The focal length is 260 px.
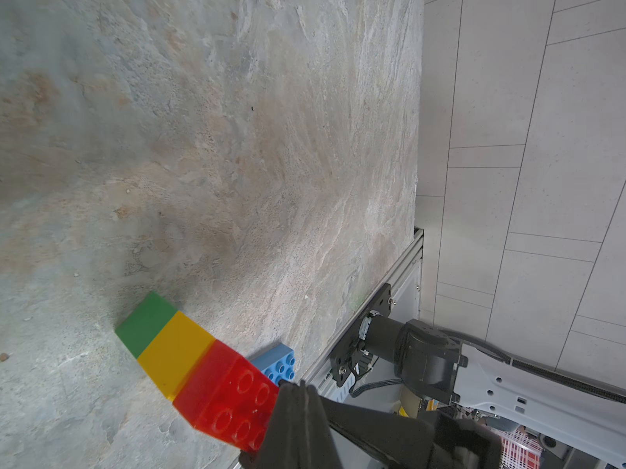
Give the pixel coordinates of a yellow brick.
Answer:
[175, 357]

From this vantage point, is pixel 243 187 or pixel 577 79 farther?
pixel 577 79

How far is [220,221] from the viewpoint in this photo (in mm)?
205

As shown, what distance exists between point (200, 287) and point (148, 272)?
0.04 m

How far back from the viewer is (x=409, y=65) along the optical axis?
446 millimetres

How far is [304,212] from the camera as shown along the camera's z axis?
0.29 m

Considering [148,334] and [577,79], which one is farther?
[577,79]

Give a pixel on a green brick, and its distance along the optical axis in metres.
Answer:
[147, 324], 0.150 metres

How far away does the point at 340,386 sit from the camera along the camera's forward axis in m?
0.40

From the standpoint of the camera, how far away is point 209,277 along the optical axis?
0.672 feet

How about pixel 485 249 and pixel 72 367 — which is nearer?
pixel 72 367

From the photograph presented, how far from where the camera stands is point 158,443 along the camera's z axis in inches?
7.43

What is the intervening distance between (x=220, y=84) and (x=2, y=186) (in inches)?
5.24

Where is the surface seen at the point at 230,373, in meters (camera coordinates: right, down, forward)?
(-0.038, 0.060, 0.116)

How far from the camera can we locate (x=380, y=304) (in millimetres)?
489

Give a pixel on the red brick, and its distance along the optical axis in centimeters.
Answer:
(229, 390), 11.5 centimeters

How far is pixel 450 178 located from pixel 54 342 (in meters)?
0.67

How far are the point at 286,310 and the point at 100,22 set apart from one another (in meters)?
0.25

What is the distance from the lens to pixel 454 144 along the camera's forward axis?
572 millimetres

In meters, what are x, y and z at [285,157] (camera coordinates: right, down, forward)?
(-0.028, -0.068, 0.252)
